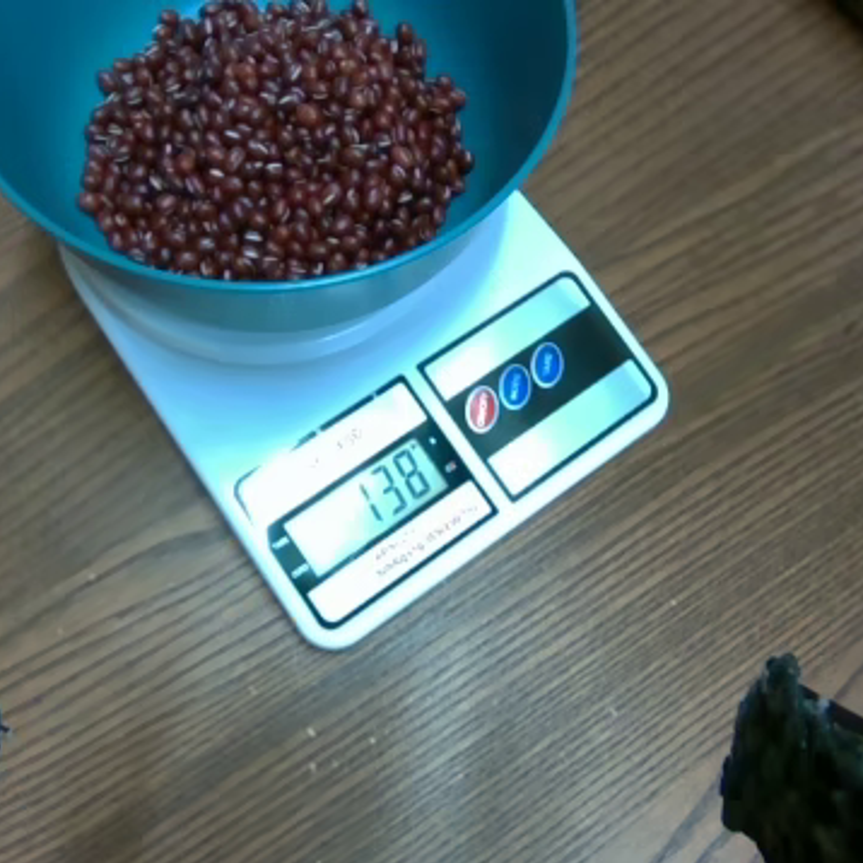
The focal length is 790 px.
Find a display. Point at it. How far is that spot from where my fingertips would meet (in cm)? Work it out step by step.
Where the fingertips would meet: at (368, 714), depth ≈ 9.5 cm
Display: at (386, 492), depth ≈ 25.4 cm
Ahead = object depth - fingertip depth = 25.4 - 9.5 = 15.9 cm
Right of the fingertips ≈ 0.4 cm
Down from the fingertips ≈ -1.6 cm
Straight-line distance = √(ahead² + right² + down²) = √(15.9² + 0.4² + (-1.6)²) = 16.0 cm
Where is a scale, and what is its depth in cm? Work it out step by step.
Pixel: (382, 435)
Edges: (189, 461), (546, 223)
Size in the image = √((546 - 189)² + (461 - 223)²) = 429 px
True size ≈ 15.0 cm
Distance from the camera = focal length · true size / size in the image = 790 · 15.0 / 429 = 27.6 cm
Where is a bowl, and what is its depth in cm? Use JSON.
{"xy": [22, 51], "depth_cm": 22.6}
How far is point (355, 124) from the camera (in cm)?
24.5
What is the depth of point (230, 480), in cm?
25.0
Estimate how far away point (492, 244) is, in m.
0.277
